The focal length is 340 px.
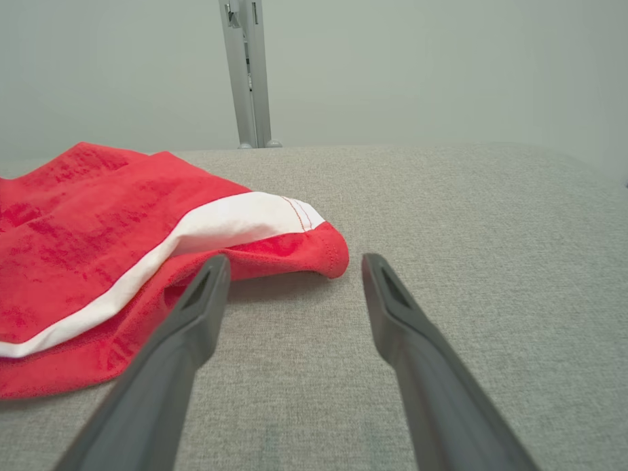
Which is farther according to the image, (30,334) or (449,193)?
(449,193)

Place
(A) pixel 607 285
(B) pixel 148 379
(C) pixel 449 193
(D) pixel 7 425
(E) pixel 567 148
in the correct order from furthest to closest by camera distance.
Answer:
(E) pixel 567 148 → (C) pixel 449 193 → (A) pixel 607 285 → (D) pixel 7 425 → (B) pixel 148 379

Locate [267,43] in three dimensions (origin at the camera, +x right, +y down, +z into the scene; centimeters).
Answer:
(-8.3, -34.5, 59.3)

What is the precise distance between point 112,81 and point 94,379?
62.5 cm

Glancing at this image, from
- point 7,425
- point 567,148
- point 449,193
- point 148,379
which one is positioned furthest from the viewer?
point 567,148

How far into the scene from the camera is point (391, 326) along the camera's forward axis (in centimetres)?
8.6

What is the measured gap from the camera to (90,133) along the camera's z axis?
2.083ft

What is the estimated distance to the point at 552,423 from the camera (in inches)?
6.32

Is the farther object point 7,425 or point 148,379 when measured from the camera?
point 7,425

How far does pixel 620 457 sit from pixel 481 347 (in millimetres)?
70

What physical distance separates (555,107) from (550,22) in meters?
0.176

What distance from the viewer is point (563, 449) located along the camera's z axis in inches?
5.99

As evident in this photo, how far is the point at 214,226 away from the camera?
0.178 m

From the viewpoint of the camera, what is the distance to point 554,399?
6.69 inches

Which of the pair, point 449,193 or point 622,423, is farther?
point 449,193

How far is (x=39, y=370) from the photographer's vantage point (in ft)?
0.500

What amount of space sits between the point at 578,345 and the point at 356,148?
0.269 m

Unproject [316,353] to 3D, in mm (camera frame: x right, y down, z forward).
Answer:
(1, 64, 181)

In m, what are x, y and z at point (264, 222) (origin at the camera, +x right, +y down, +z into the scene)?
(-0.028, -0.007, 0.186)

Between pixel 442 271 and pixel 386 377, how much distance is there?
91 millimetres

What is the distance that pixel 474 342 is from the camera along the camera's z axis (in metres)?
0.192

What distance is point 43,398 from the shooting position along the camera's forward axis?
0.150 meters

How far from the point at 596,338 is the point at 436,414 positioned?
19.3 centimetres
